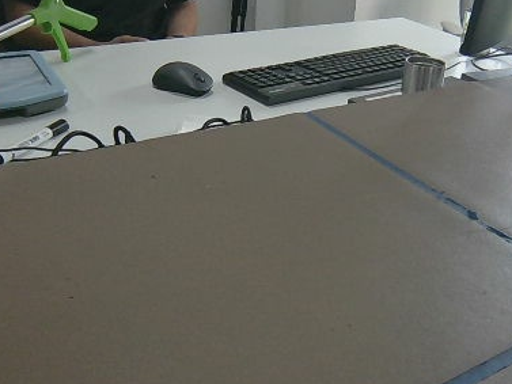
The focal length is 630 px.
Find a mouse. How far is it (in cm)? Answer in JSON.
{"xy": [181, 78], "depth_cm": 103.2}
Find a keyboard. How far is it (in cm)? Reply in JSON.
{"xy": [332, 72], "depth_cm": 112.5}
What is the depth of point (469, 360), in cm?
38.6
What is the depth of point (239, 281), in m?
0.440
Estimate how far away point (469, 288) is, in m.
0.451
